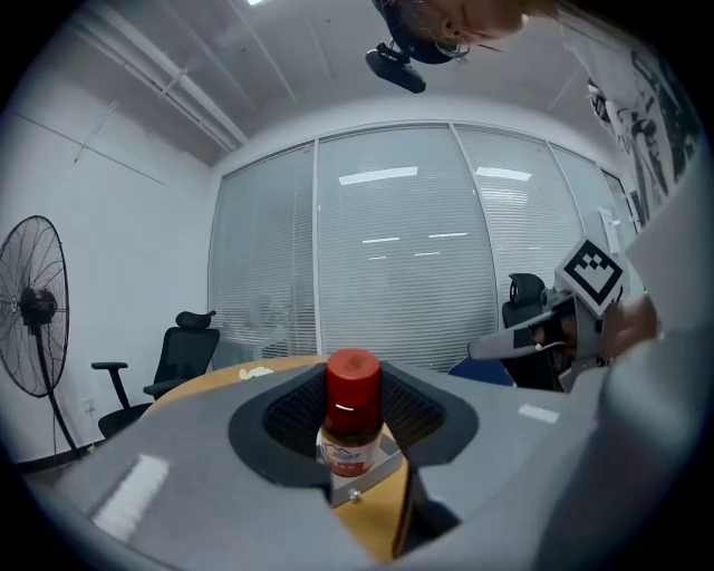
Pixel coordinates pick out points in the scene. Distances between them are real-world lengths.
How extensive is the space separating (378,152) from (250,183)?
1125 mm

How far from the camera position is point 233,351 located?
1148 millimetres

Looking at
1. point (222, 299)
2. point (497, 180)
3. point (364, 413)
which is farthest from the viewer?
point (222, 299)

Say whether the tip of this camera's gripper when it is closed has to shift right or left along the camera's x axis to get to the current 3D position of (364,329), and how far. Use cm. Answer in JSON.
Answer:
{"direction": "right", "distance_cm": 5.1}

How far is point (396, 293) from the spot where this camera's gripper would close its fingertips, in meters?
0.882

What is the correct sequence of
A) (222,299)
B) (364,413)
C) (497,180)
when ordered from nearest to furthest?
1. (364,413)
2. (497,180)
3. (222,299)

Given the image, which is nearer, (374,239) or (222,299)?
(374,239)

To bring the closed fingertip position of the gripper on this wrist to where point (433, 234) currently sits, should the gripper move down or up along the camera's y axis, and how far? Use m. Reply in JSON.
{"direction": "up", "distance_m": 0.349}

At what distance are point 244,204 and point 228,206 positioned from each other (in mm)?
229

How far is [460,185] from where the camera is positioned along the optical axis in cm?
92.6

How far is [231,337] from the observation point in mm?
1159

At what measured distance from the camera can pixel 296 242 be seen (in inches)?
43.42

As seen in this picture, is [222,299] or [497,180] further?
[222,299]

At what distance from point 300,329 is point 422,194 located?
1183 millimetres

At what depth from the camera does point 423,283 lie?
0.935m

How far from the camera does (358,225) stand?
1.030 metres

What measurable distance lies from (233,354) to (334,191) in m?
1.486

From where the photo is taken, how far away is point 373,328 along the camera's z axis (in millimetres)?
969

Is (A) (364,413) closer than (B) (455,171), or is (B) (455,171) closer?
(A) (364,413)

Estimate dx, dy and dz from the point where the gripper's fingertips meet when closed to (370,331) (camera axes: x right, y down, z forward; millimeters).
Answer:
(91, 232, 860)

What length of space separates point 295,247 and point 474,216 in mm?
1201

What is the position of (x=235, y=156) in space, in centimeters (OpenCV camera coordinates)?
(-125.4, -135.1, 131.4)

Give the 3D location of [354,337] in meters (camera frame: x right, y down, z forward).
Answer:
(0.000, 0.325, 0.986)

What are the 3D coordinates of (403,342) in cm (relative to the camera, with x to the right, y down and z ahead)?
(28.6, 34.7, 93.0)

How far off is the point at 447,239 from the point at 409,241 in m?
0.236

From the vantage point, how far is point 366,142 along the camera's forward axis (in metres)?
1.069

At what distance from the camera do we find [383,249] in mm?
992
